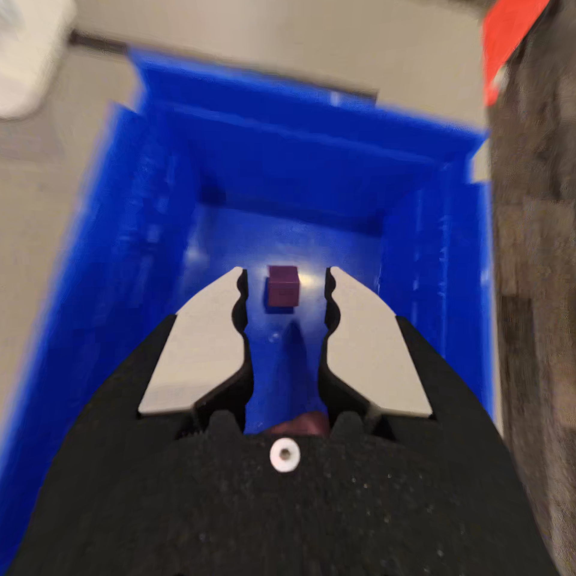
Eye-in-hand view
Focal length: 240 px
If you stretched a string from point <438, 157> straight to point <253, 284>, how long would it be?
about 17.0 centimeters

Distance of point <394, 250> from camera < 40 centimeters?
yes

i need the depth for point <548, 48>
about 136.1 centimeters

